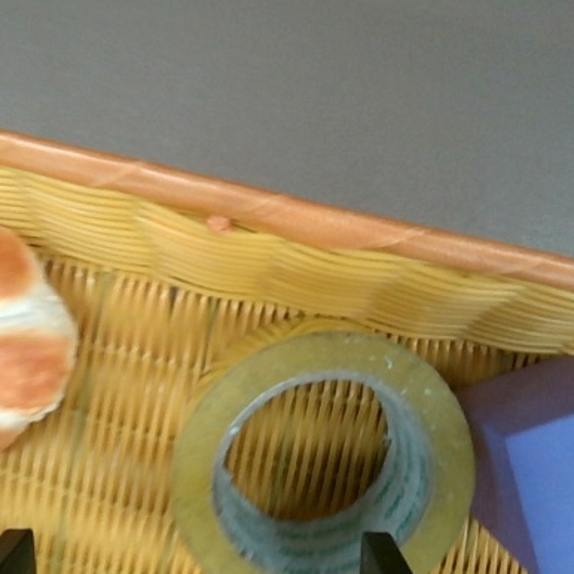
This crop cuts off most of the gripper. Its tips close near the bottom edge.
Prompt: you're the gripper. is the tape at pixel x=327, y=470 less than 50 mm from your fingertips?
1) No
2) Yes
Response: 1

